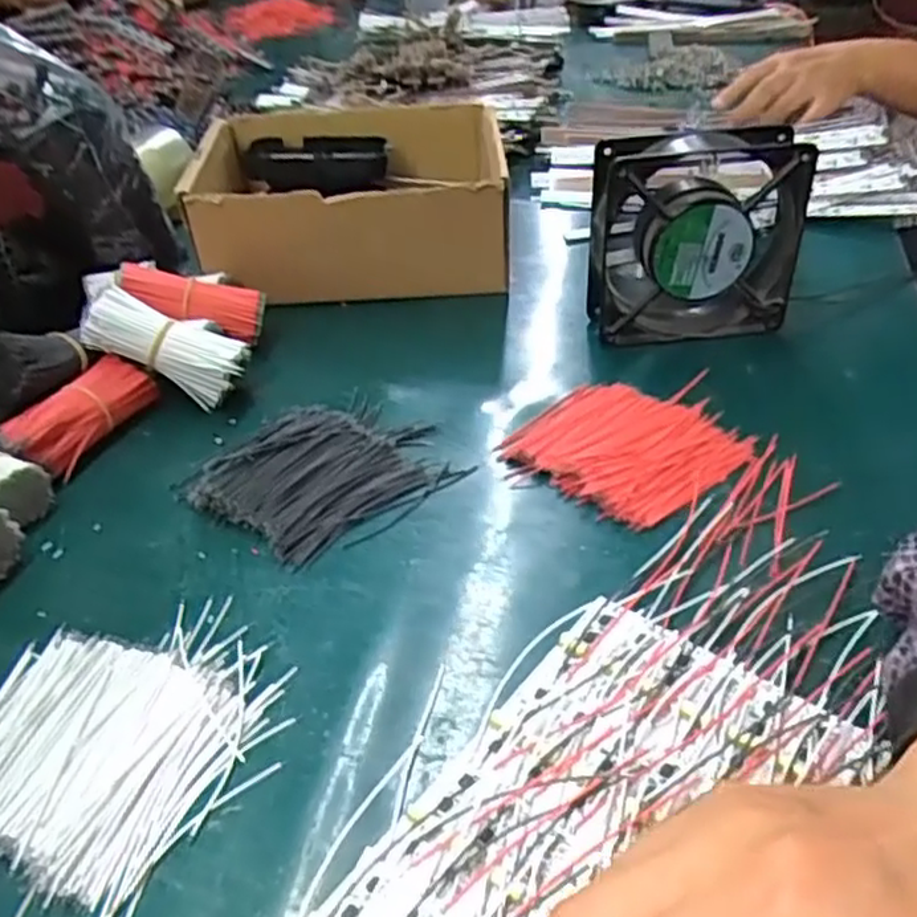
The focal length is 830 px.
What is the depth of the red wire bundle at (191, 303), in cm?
52.9
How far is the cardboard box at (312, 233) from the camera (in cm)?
62.7
